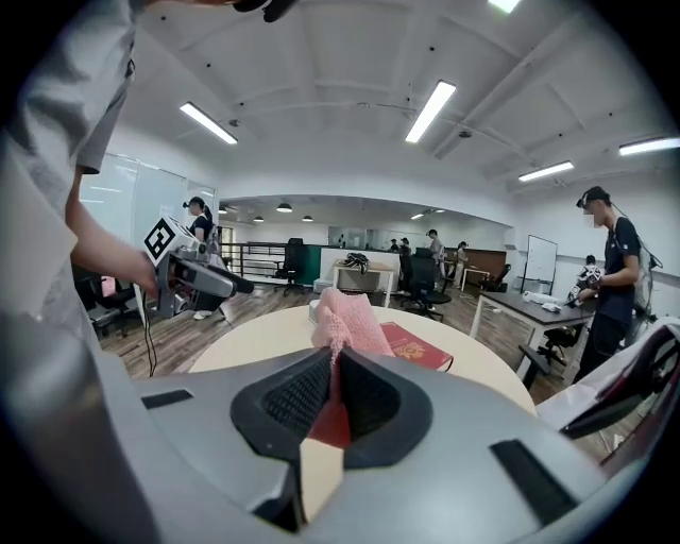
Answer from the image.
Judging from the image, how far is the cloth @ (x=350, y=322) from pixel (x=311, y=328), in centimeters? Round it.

Approx. 56 cm.

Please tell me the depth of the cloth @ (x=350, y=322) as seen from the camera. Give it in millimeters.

Approx. 117 mm.

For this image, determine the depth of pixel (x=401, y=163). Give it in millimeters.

Approx. 3135 mm.

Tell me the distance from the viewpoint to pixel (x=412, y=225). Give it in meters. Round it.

Approx. 5.57 m.

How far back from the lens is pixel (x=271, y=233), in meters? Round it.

Approx. 5.62 m.

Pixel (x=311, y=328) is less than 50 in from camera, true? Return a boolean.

True

